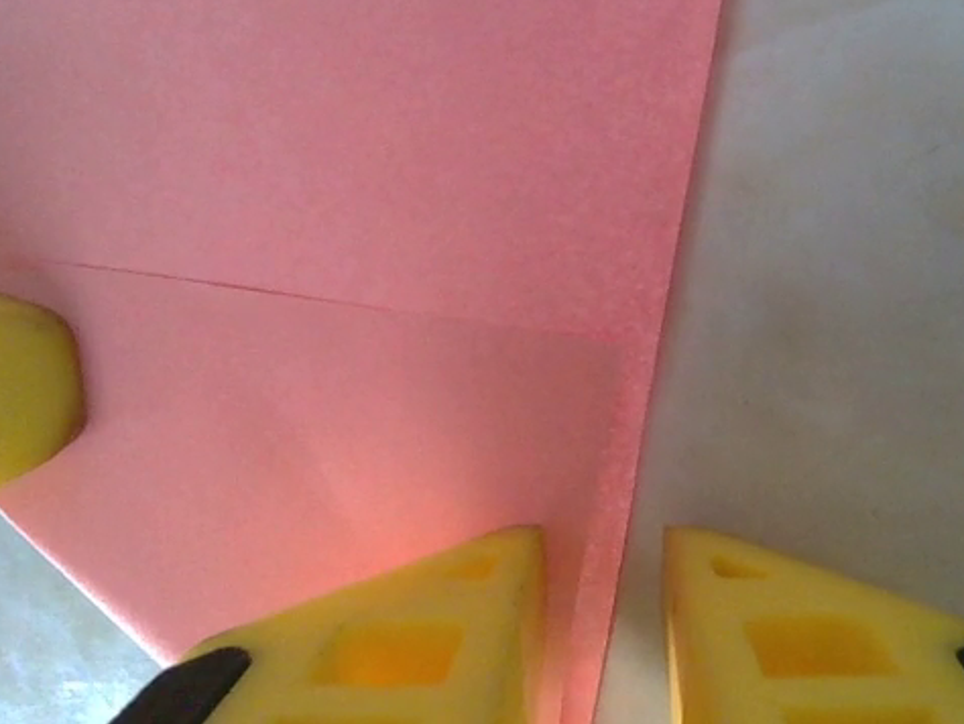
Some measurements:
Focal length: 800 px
Question: How much up or down, in gripper terms, separates the jaws' aim from the paper @ (352, 37)? Answer in mm.
Answer: up by 54

Question: Along the gripper's pointing direction, how far is the fingertip plane from the paper @ (352, 37)? Answer in mm.
Answer: 39

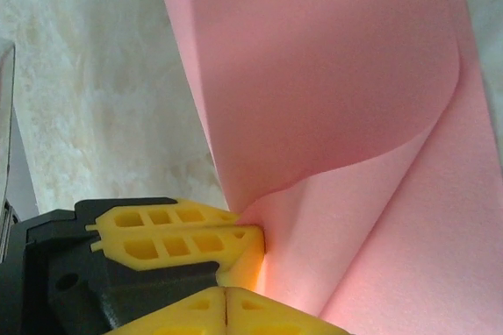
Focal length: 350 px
Question: How much up or down, in gripper terms, separates the jaws' aim from the pink sheet @ (324, 67)? Answer in mm.
Answer: up by 57

Question: Along the gripper's pointing direction, how far is the fingertip plane from the pink sheet @ (324, 67)? Answer in mm.
Answer: 40

